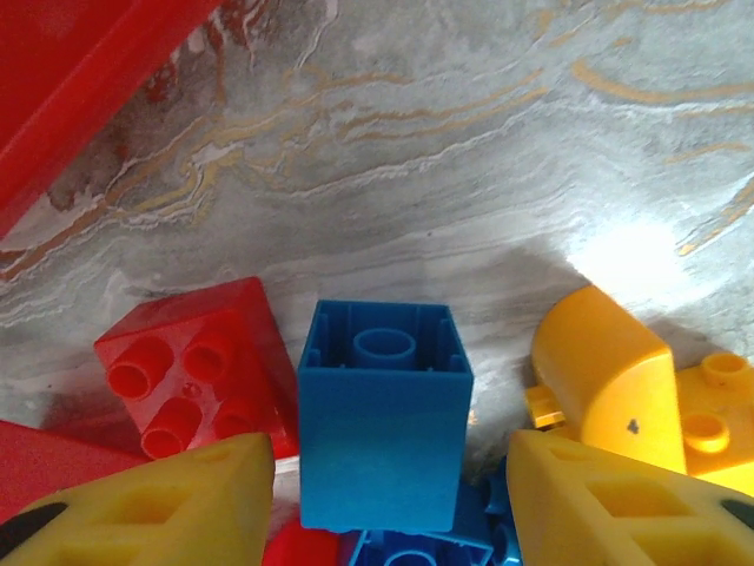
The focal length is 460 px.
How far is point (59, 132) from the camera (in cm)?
6.7
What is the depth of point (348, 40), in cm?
9.1
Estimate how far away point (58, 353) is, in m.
0.12
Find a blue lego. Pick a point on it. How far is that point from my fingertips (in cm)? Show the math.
Where the fingertips would meet: pixel (389, 457), depth ~ 9.3 cm
Blue lego: pixel (385, 380), depth ~ 8.2 cm
Ahead = object depth - fingertip depth = 8.2 - 9.3 = -1.1 cm
Right of the fingertips ~ -0.1 cm
Down from the fingertips ~ -1.8 cm
Straight-line distance = sqrt(ahead**2 + right**2 + down**2) = sqrt((-1.1)**2 + (-0.1)**2 + (-1.8)**2) = 2.1 cm
